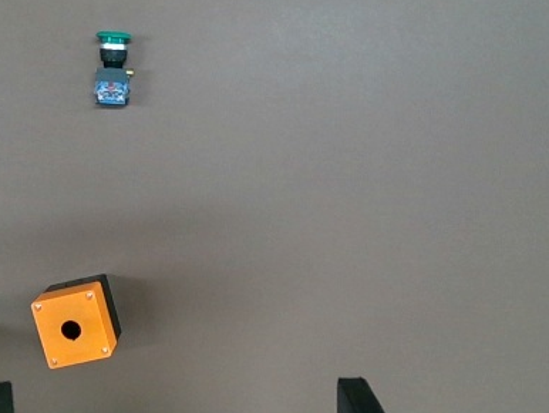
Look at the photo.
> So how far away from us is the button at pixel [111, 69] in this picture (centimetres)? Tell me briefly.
57.0 centimetres or so.
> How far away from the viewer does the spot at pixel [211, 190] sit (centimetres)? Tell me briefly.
62.6 centimetres, roughly.
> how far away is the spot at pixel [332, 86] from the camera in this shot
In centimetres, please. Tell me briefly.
The depth is 61.6 centimetres.
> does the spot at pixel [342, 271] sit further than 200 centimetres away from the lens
no
